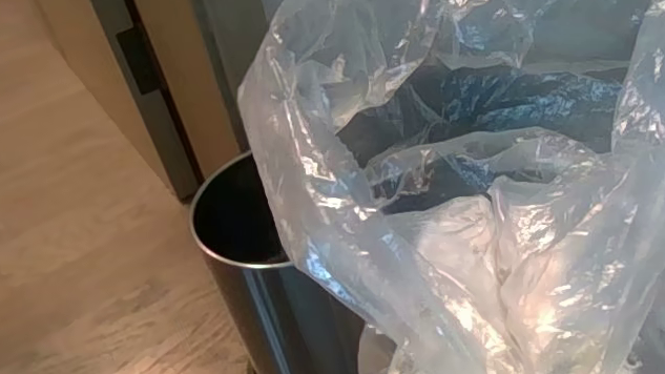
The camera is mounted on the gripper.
<question>What's the as-the-crow-flies distance from the spot at pixel 244,229 to the spot at pixel 64,130? (in cm) Reply in plain English.</question>
<answer>The segment joining the spot at pixel 244,229 and the spot at pixel 64,130 has a length of 81.3 cm.</answer>
<question>What's the as-the-crow-flies distance from the spot at pixel 83,136 to the spot at pixel 112,316? (in cm) Reply in plain English.</question>
<answer>The segment joining the spot at pixel 83,136 and the spot at pixel 112,316 has a length of 52.8 cm.</answer>
<question>What's the as-the-crow-flies distance from the spot at pixel 127,90 to the spot at pixel 23,111? (in cm) Reply in plain English.</question>
<answer>The segment joining the spot at pixel 127,90 and the spot at pixel 23,111 has a length of 55.2 cm.</answer>
<question>Can you see whether the spot at pixel 112,316 or the spot at pixel 83,136 is farther from the camera? Reply in plain English.</question>
<answer>Between the spot at pixel 112,316 and the spot at pixel 83,136, the object deeper in the scene is the spot at pixel 83,136.</answer>
<question>From where the camera stands, is the spot at pixel 140,42 or the spot at pixel 23,111 closer? Reply in plain English.</question>
<answer>Of the spot at pixel 23,111 and the spot at pixel 140,42, the one nearer the lens is the spot at pixel 140,42.</answer>
